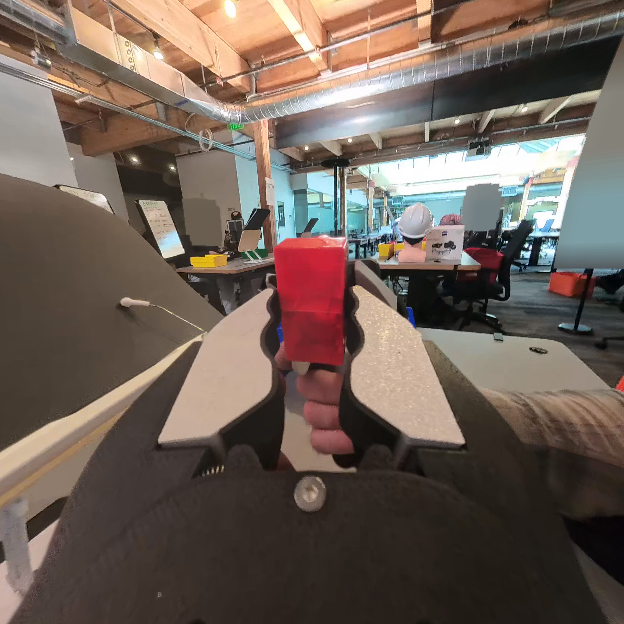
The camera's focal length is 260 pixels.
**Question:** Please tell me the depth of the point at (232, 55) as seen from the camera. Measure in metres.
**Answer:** Around 3.56 m.

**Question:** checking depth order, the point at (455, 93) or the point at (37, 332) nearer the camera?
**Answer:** The point at (37, 332).

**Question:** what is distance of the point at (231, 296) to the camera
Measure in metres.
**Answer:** Around 2.73 m.

